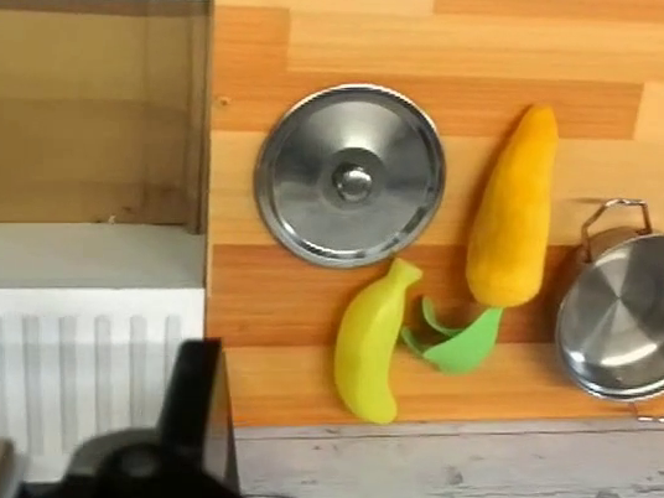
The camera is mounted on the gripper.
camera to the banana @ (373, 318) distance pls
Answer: 47.7 cm.
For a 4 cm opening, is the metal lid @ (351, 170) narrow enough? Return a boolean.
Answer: False
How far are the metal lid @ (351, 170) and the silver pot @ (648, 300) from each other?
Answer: 17.5 cm.
